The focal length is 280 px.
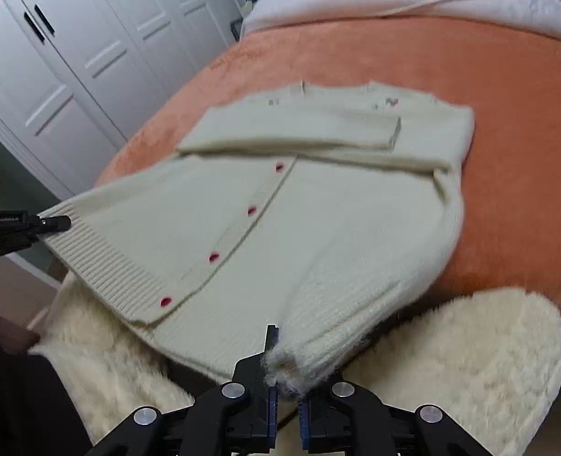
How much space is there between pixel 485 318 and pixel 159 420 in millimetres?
251

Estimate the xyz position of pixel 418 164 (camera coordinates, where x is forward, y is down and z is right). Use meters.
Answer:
(0.297, -0.077, 0.157)

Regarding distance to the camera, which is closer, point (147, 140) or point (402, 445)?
point (402, 445)

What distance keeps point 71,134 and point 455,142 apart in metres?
1.487

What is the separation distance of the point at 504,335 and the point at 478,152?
0.269 metres

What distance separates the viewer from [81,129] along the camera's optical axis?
3.600 feet

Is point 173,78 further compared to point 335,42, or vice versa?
point 173,78

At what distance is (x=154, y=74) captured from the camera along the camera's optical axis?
55.17 inches

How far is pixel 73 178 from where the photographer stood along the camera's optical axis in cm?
110.9

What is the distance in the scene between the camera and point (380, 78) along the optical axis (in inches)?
20.38

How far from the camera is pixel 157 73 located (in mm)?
1424

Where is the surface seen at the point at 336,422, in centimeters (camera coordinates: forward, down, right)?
(6.8, 5.6, 1.6)

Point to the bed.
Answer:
(537, 149)

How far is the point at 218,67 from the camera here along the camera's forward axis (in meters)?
0.899

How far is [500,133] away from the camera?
333 mm

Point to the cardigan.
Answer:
(285, 213)

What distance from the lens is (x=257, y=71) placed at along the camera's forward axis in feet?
2.411

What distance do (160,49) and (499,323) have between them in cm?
192.5

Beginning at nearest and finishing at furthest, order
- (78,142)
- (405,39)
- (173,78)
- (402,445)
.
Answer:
(402,445)
(405,39)
(78,142)
(173,78)
